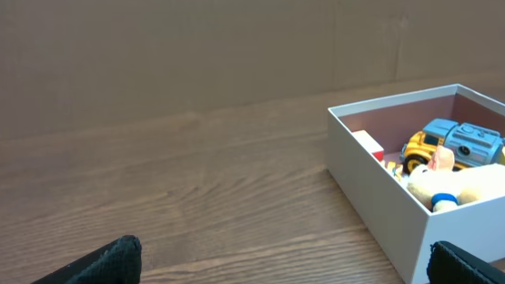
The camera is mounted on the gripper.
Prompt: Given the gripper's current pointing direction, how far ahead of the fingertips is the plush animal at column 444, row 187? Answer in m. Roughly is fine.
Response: Around 0.18 m to go.

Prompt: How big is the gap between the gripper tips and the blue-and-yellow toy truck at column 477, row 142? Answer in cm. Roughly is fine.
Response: Around 31 cm to the blue-and-yellow toy truck at column 477, row 142.

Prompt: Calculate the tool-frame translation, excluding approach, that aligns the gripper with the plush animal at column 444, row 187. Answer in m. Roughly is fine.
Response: In the end effector's frame, pointing the fingers straight at the plush animal at column 444, row 187 calls for a shift of 0.16 m to the right and 0.10 m down.

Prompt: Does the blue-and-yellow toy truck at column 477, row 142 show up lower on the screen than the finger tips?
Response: No.

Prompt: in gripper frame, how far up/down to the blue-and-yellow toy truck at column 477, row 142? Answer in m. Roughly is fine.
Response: The gripper's vertical error to the blue-and-yellow toy truck at column 477, row 142, expressed in its own frame, is 0.06 m down.

